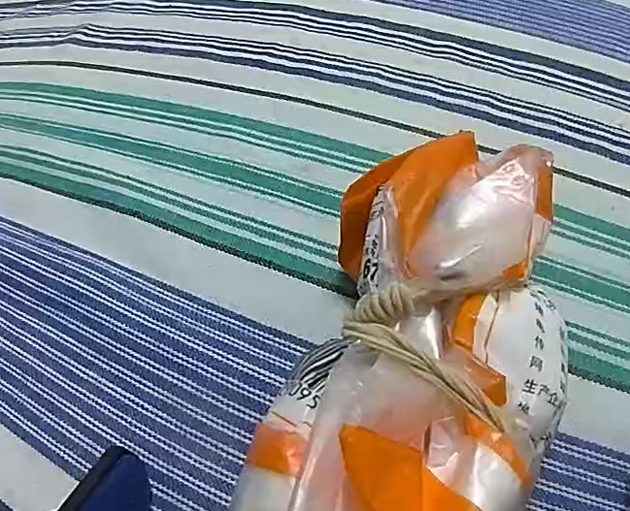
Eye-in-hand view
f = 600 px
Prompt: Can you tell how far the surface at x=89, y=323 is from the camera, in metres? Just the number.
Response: 0.141

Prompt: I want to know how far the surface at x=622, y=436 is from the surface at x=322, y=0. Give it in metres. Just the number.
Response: 0.201

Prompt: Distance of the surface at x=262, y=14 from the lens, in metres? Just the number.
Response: 0.230

